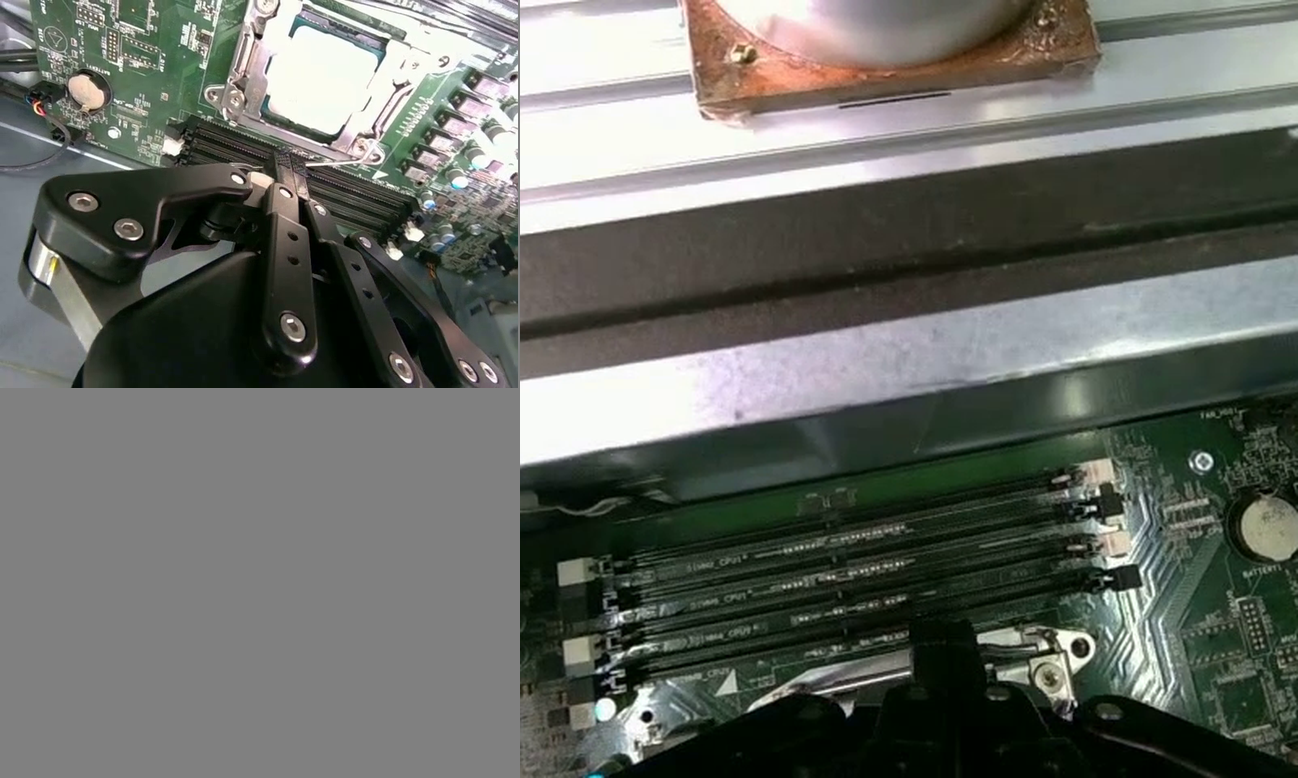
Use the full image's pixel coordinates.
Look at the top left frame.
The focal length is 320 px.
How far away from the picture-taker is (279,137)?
0.178 m

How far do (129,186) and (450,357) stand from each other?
9.0 centimetres

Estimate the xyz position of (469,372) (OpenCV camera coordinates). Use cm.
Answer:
(5.0, 4.3, 7.6)

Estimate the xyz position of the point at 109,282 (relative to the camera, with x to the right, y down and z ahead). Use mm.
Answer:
(-32, 20, 70)

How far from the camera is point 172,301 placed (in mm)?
65

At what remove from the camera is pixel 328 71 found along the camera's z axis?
0.472 ft

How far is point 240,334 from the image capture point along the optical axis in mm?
65

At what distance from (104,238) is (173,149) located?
112 mm

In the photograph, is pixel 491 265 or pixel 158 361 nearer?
pixel 158 361

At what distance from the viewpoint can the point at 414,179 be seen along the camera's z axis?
17.5 centimetres

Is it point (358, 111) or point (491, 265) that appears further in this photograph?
point (491, 265)

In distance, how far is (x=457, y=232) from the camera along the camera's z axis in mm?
203

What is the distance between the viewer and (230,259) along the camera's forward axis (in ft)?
0.276

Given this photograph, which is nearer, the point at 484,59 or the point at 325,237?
the point at 325,237

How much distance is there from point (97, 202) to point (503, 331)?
204 mm

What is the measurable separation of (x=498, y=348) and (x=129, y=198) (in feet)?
0.643

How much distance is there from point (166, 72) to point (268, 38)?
0.190 ft

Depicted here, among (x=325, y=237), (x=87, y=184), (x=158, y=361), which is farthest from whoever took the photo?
(x=325, y=237)

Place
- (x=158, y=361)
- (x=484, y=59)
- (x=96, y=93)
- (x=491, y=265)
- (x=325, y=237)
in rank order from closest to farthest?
(x=158, y=361)
(x=325, y=237)
(x=484, y=59)
(x=96, y=93)
(x=491, y=265)

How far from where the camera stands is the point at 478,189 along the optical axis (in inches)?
7.07

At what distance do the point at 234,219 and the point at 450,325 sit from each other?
0.233 ft

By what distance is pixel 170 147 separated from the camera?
0.172m

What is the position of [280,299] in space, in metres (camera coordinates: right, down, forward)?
(0.005, 0.023, 0.067)
